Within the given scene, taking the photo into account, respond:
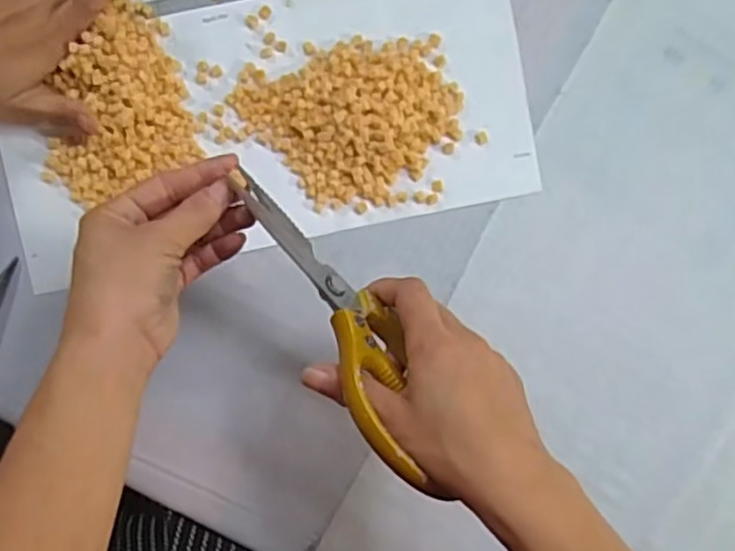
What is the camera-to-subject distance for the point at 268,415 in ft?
1.522

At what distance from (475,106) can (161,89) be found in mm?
213

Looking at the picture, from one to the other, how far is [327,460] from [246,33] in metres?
0.297

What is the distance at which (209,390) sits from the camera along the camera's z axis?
1.509 feet

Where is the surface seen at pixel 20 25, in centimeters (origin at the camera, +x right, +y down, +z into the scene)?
(-21.4, -15.2, 41.5)

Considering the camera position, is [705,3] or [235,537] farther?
[705,3]

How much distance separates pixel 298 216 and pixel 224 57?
11.7 cm

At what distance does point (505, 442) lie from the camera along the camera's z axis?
1.037 feet

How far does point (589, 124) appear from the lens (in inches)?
19.60

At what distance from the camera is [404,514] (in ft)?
1.542

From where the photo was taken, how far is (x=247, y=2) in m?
0.471

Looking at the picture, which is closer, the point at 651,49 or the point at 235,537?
the point at 235,537

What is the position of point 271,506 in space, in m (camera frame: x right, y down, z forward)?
(-0.067, 0.160, 0.459)

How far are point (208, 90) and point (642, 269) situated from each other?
12.77 inches

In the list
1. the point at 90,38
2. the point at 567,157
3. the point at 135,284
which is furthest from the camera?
the point at 567,157

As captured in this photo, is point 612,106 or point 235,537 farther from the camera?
point 612,106

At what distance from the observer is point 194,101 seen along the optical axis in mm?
463

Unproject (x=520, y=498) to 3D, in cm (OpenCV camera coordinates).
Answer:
(6.6, 9.9, 30.4)

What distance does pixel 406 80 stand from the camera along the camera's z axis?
18.60 inches

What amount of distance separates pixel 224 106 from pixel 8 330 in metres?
0.211

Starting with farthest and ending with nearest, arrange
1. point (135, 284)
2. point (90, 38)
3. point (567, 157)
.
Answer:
point (567, 157) → point (90, 38) → point (135, 284)

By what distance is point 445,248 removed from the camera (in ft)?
1.599

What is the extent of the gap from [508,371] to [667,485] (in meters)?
0.233
